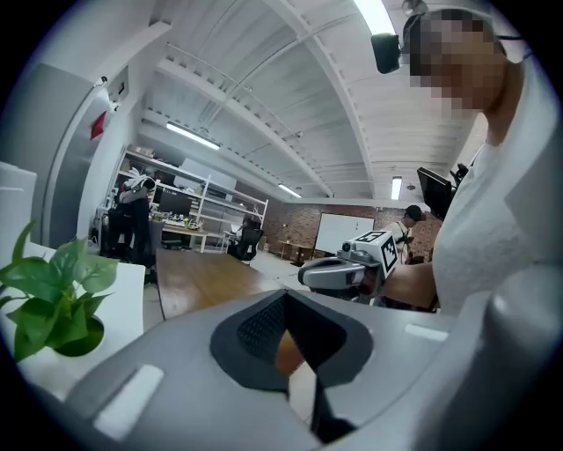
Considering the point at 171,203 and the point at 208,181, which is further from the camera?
the point at 208,181

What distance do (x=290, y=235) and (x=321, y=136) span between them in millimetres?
3810

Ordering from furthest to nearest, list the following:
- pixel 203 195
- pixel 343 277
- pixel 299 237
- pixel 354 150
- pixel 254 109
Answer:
pixel 299 237, pixel 203 195, pixel 354 150, pixel 254 109, pixel 343 277

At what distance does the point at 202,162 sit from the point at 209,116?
4.996 feet

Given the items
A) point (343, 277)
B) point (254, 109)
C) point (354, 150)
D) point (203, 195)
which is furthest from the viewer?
point (203, 195)

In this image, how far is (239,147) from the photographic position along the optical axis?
3.094 m

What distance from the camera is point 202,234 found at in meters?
2.015

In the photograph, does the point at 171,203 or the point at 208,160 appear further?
the point at 208,160

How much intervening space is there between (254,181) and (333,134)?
3.030 m

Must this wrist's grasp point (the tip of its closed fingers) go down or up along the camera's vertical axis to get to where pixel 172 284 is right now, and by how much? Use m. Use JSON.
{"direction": "down", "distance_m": 0.181}

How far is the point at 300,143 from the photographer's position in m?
2.527

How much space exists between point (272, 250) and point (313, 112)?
16.516 ft

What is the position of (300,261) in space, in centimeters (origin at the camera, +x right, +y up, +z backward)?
(56.8, -132.8, -484.3)

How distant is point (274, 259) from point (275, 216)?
2.052 m

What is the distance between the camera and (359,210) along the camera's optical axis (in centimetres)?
397.9

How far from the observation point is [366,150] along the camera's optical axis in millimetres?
1933

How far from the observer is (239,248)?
255.1 cm

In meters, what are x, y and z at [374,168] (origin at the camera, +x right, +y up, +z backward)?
(2.061, 1.316, -2.617)

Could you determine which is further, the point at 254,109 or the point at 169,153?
the point at 169,153

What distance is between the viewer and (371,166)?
2.414 meters

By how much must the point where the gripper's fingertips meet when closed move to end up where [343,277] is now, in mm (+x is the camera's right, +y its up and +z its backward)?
(72, -18, -58)

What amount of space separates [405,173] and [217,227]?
5.778 metres

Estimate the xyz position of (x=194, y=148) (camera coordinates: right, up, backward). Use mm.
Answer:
(-2357, 2016, -2811)

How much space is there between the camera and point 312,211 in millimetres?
4965

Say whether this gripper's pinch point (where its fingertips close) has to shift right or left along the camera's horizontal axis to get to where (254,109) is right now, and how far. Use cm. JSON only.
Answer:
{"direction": "left", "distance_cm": 52.3}

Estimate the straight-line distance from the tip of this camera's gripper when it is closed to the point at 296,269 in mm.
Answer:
4099

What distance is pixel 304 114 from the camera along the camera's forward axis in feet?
5.813
